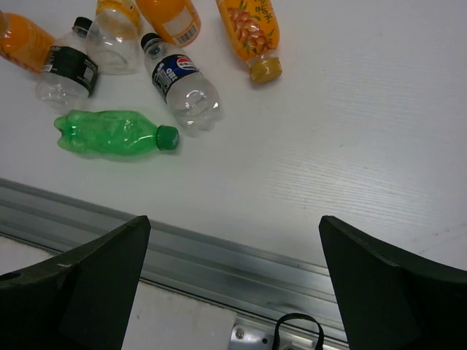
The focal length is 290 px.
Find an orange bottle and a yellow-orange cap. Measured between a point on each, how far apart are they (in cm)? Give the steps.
Orange bottle: pixel (250, 22), depth: about 32.1 cm
Yellow-orange cap: pixel (268, 69), depth: about 34.0 cm
Gap across the image: about 5.2 cm
Depth gap = 34.0 - 32.1 = 1.9 cm
Total distance = sqrt(gap across the image^2 + depth gap^2) = sqrt(5.2^2 + 1.9^2) = 5.5 cm
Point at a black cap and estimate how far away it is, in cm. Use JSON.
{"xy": [82, 22], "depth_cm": 40.0}
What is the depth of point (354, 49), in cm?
35.6
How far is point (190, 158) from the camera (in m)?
0.383
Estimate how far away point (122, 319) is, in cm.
11.5
